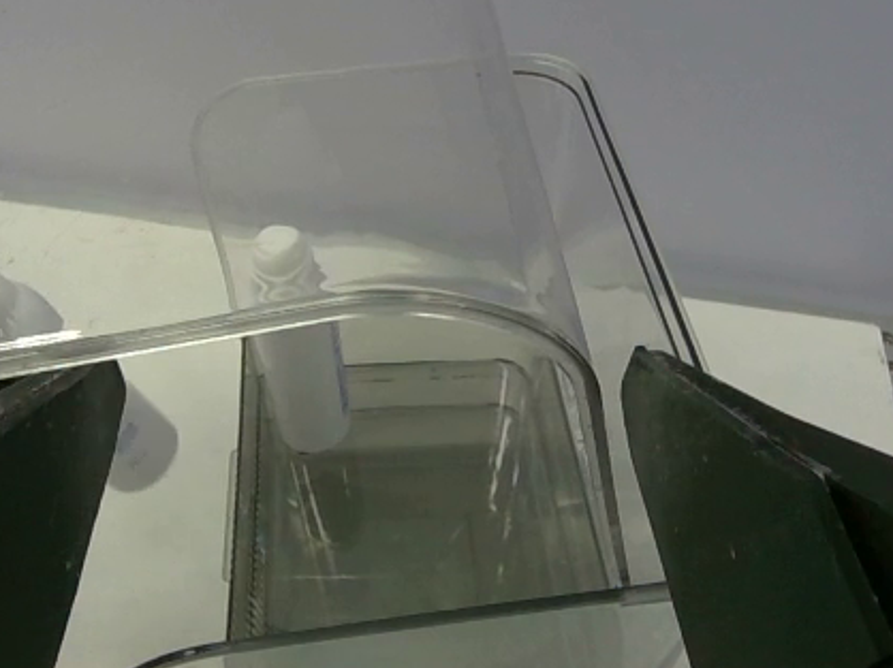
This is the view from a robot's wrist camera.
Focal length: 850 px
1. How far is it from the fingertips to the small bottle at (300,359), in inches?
11.5 in
